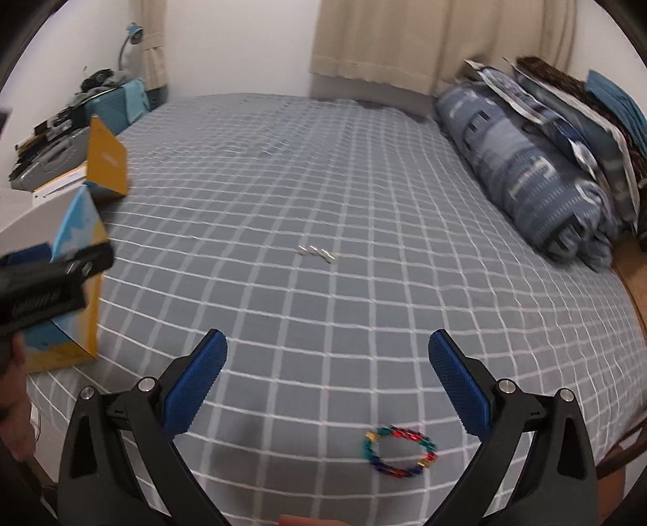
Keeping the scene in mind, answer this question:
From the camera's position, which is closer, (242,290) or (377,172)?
(242,290)

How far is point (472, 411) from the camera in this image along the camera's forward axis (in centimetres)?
6.4

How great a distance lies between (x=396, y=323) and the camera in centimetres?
28.5

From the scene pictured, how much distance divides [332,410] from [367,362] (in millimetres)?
65

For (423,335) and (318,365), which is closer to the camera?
(318,365)

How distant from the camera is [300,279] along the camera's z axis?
0.312 meters

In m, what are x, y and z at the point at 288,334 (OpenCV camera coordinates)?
(-0.045, 0.076, 0.258)

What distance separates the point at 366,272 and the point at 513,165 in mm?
514

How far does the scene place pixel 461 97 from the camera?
28.68 inches

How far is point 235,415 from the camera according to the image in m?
0.186

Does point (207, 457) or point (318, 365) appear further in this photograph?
point (318, 365)

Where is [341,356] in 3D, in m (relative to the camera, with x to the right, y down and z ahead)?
(0.012, 0.097, 0.248)

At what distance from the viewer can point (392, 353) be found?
256 millimetres

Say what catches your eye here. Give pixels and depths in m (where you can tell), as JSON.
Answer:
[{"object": "bedspread", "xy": [364, 202], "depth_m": 0.477}, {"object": "multicoloured beaded bracelet", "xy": [399, 451]}, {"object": "pillow", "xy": [526, 170], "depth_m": 0.429}, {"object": "grey checked bed", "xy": [324, 202], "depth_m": 0.457}]

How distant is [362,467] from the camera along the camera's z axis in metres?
0.165

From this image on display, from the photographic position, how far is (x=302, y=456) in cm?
16.9

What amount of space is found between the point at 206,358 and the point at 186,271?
0.831ft

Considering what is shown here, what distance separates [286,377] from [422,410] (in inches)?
5.63
